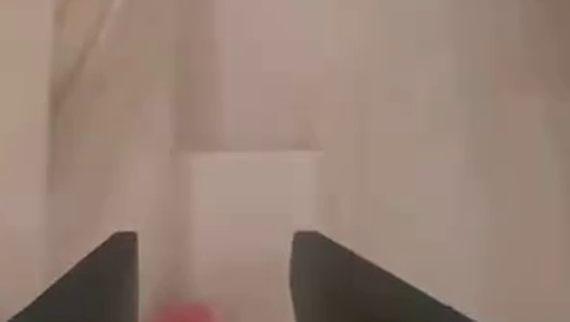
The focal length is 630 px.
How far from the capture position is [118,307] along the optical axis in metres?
0.077

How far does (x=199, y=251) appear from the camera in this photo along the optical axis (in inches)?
8.23

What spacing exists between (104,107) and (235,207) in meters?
0.059

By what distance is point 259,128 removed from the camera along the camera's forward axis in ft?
0.714

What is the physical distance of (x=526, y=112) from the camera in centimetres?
22.3

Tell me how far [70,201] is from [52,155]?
1.8 cm

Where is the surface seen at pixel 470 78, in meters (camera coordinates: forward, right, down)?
(0.224, 0.061, -0.028)

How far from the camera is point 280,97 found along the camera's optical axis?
22.0cm

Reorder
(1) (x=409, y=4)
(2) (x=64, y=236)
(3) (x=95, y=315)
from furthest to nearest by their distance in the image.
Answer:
(1) (x=409, y=4) → (2) (x=64, y=236) → (3) (x=95, y=315)

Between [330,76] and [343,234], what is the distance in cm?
5.4

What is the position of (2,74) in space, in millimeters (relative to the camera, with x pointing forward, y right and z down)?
(217, -105, -32)

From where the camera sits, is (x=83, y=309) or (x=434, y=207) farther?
(x=434, y=207)

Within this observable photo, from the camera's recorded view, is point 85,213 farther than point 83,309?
Yes

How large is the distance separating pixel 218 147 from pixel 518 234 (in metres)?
0.099

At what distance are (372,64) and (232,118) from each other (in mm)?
52

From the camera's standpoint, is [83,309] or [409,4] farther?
[409,4]

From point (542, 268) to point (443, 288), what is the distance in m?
0.030

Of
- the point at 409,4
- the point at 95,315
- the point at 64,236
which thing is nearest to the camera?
the point at 95,315

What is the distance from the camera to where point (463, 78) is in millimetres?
224

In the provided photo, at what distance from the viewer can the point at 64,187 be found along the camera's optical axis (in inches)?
8.29

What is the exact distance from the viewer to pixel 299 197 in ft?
0.702

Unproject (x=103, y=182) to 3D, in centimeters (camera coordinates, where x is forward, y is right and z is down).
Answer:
(21.2, -6.4, 0.7)

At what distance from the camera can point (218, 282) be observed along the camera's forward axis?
0.207m
